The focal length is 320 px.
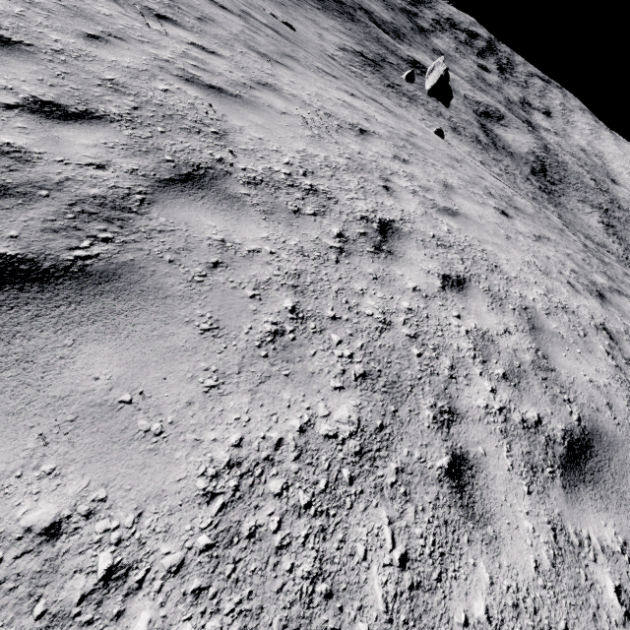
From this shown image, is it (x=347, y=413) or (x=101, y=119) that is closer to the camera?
(x=347, y=413)

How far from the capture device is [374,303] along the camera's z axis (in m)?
2.76

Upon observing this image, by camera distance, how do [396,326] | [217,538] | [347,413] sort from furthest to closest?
1. [396,326]
2. [347,413]
3. [217,538]

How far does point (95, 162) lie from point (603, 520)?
14.9 feet

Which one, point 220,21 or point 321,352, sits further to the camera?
point 220,21

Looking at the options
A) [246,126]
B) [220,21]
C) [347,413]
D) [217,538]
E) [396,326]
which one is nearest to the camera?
[217,538]

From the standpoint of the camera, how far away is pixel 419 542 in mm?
1599

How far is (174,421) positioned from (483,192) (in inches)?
376

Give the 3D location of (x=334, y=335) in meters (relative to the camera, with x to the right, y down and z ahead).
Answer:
(0.14, 0.15, 2.31)

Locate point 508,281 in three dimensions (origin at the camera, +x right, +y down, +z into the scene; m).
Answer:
(2.72, -0.48, 4.43)

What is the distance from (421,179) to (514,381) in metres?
4.68

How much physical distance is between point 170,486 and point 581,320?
18.8ft

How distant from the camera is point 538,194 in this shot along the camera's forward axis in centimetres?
5184

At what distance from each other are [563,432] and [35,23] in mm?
6515

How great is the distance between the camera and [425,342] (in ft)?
8.93

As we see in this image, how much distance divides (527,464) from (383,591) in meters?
1.50

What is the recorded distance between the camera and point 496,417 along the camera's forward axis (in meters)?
2.45

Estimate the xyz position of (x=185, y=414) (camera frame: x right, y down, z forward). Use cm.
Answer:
(-63, 49, 153)

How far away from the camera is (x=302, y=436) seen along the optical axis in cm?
172

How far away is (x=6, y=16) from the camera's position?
313 centimetres

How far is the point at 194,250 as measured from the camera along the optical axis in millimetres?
2258

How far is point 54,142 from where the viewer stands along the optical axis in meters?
2.38

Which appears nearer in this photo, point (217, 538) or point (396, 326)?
point (217, 538)
